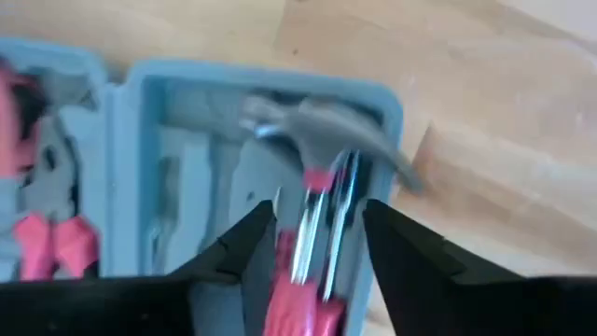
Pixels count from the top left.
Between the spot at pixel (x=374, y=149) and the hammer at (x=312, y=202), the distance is 36 millimetres.
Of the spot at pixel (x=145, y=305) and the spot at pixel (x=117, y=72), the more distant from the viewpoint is the spot at pixel (x=117, y=72).
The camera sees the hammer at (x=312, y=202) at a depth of 139 millimetres.
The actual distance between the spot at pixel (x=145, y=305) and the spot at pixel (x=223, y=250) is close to 33 millimetres.
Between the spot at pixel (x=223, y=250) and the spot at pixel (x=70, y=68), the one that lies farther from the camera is the spot at pixel (x=70, y=68).
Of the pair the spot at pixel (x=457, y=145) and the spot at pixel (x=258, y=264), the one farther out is the spot at pixel (x=457, y=145).
